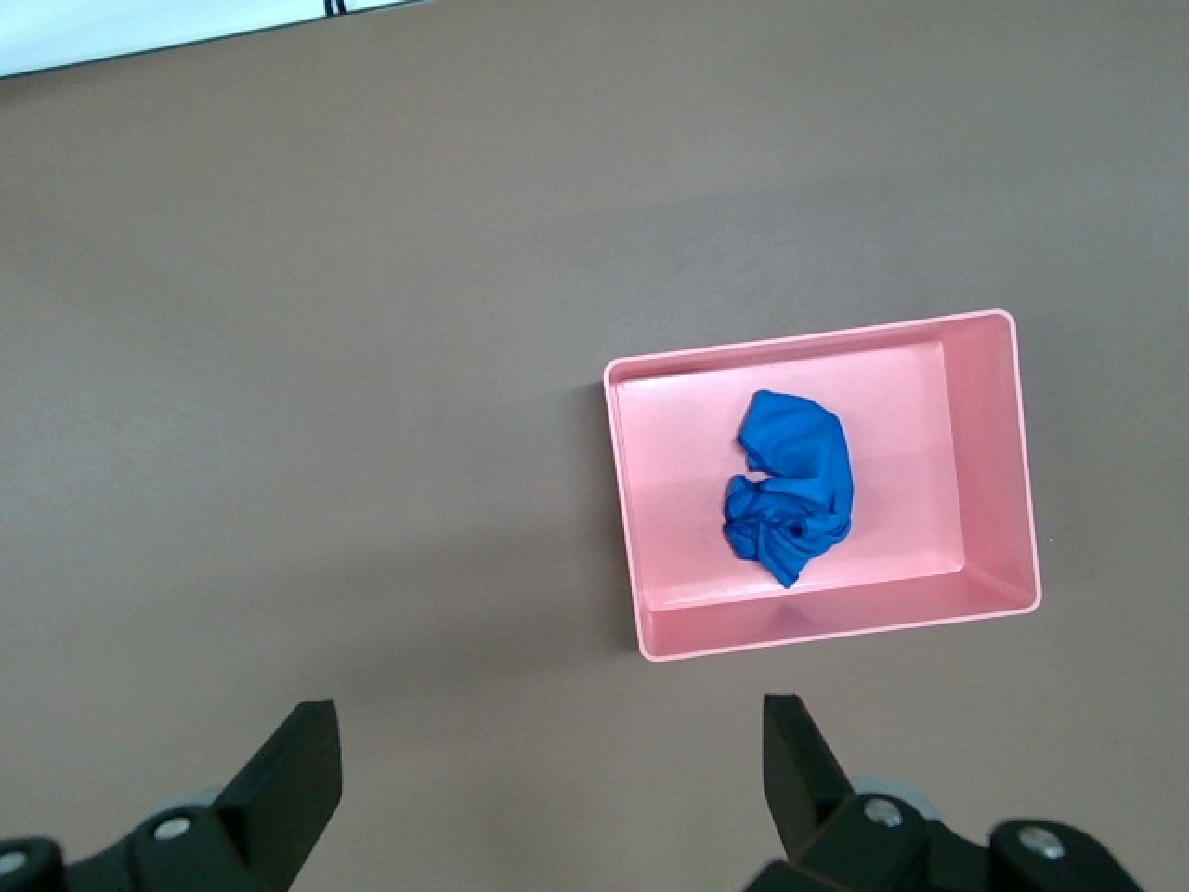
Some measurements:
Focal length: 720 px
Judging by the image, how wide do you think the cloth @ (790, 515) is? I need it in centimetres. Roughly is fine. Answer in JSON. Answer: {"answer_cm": 11}
